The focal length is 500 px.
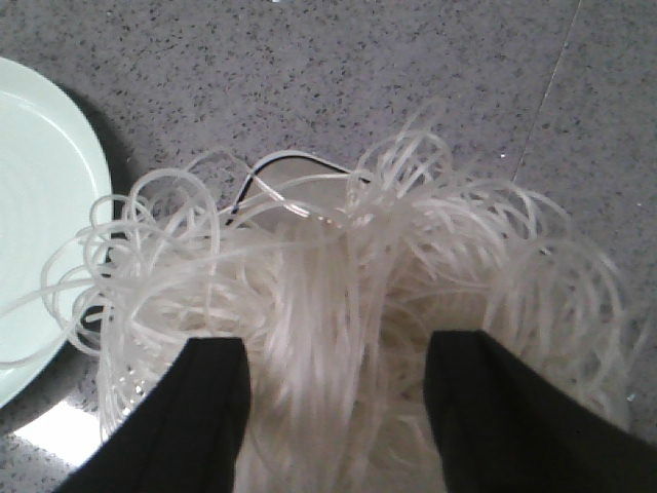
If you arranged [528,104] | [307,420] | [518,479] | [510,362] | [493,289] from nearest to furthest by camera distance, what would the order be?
1. [518,479]
2. [510,362]
3. [307,420]
4. [493,289]
5. [528,104]

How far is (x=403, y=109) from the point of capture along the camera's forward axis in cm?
26.5

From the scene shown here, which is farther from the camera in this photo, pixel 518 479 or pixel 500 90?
pixel 500 90

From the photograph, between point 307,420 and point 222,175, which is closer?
point 307,420

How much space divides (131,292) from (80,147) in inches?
4.27

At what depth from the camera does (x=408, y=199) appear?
168 millimetres

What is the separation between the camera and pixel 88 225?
228 millimetres

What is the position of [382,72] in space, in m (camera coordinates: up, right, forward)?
(0.087, 0.031, 0.272)

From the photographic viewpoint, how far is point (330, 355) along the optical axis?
0.13m

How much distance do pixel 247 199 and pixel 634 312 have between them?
18.6cm

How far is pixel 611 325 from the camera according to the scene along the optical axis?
0.740 ft

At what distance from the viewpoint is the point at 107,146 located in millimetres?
250

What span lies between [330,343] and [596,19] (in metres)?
0.27

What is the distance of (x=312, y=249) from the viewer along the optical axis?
146 mm

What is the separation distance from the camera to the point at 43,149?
24.1cm

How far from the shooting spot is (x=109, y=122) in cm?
25.4

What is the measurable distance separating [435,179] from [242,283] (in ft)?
0.45

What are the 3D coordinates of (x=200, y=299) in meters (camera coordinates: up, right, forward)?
(-0.020, -0.038, 0.155)

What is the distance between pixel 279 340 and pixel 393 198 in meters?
0.07

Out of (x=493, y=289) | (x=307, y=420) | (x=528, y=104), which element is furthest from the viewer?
(x=528, y=104)

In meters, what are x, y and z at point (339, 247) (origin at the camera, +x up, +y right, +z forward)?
(-0.004, 0.004, 0.148)

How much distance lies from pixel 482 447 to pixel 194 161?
20.3 centimetres

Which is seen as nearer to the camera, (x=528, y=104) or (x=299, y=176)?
(x=299, y=176)
